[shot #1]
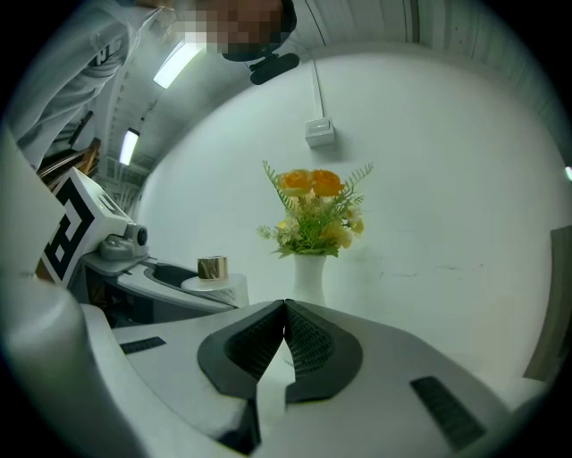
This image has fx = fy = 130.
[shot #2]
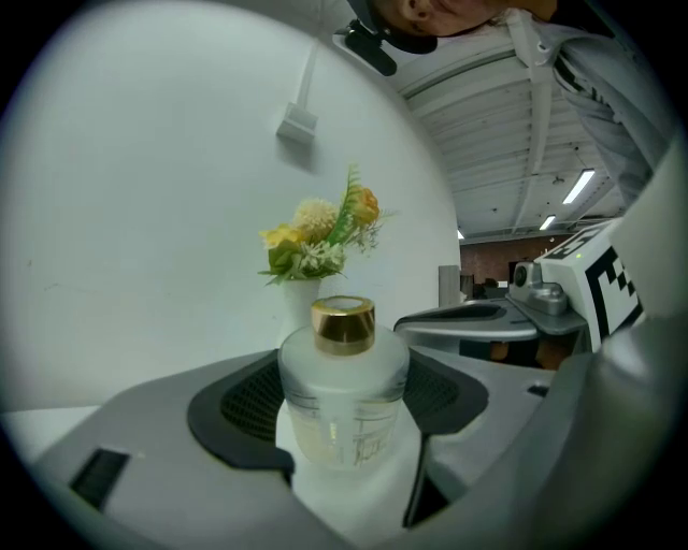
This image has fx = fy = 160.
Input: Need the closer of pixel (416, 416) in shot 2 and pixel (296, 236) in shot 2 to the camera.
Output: pixel (416, 416) in shot 2
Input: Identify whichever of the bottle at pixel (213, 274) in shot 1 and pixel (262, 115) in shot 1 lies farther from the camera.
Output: pixel (262, 115) in shot 1
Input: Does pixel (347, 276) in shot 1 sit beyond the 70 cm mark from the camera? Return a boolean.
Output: false
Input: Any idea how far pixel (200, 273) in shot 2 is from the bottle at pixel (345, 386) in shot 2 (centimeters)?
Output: 28.2
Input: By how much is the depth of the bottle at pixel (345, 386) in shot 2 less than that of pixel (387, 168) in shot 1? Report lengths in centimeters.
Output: 23.1
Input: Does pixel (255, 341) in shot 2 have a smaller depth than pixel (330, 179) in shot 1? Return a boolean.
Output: false
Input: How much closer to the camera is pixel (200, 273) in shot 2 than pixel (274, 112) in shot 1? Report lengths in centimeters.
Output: 30.9
